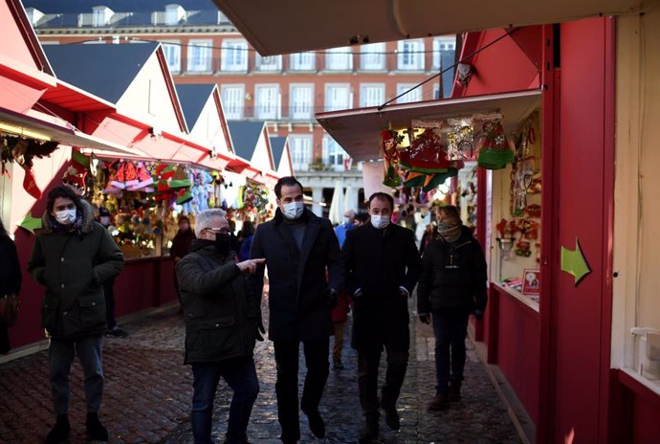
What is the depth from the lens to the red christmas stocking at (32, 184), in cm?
855.5
